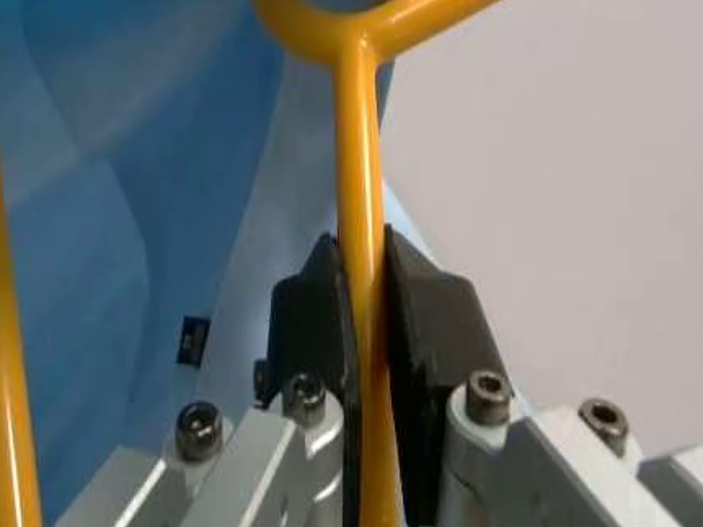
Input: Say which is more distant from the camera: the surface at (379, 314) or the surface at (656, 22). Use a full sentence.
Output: Of the surface at (379, 314) and the surface at (656, 22), the more remote from the camera is the surface at (656, 22).
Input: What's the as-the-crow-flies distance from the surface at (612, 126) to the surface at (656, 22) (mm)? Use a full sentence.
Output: The distance from the surface at (612, 126) to the surface at (656, 22) is 84 millimeters.
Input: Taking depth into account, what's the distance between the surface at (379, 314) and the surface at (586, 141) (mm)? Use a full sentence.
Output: The distance of the surface at (379, 314) from the surface at (586, 141) is about 497 millimeters.
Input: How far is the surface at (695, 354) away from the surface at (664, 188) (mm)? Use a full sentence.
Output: The distance from the surface at (695, 354) to the surface at (664, 188) is 125 millimeters.
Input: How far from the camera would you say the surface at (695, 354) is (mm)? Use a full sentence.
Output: The range from the camera to the surface at (695, 354) is 535 millimeters.
